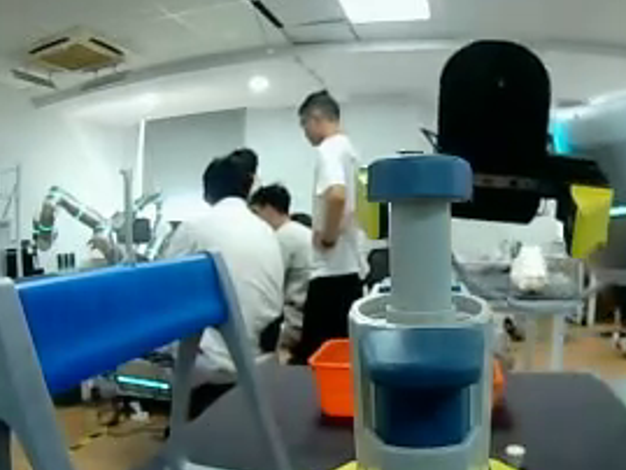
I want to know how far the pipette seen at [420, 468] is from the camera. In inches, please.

3.3

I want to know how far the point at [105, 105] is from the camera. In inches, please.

214.8

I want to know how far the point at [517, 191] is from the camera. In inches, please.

10.7

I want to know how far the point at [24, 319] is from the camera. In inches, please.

9.7

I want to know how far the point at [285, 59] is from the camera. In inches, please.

167.5

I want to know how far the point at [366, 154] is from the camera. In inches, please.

221.9

